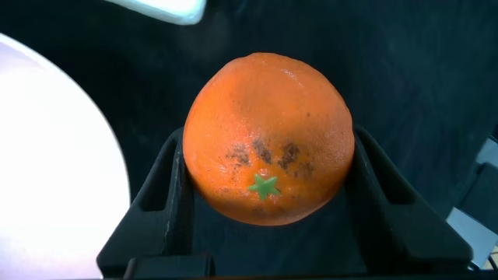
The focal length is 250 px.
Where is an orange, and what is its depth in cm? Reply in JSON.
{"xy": [268, 138], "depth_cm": 7.7}
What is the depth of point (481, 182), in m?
0.349
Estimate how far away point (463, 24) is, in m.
0.274
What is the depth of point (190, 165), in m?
0.090
